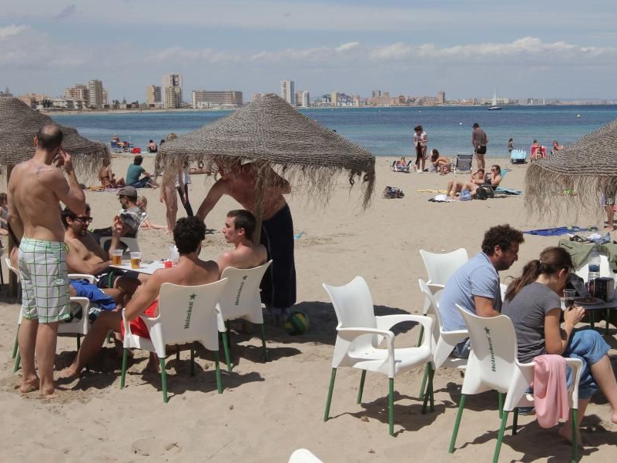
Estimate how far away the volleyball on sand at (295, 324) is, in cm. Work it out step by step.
Edge pixels: (285, 322), (309, 322)
True span ≈ 21.6 cm
Apparent span = 309 - 285 = 24 px
Focal length ≈ 740 px
Depth = focal length × true span / apparent span = 740 × 21.6 / 24 = 666.0 cm
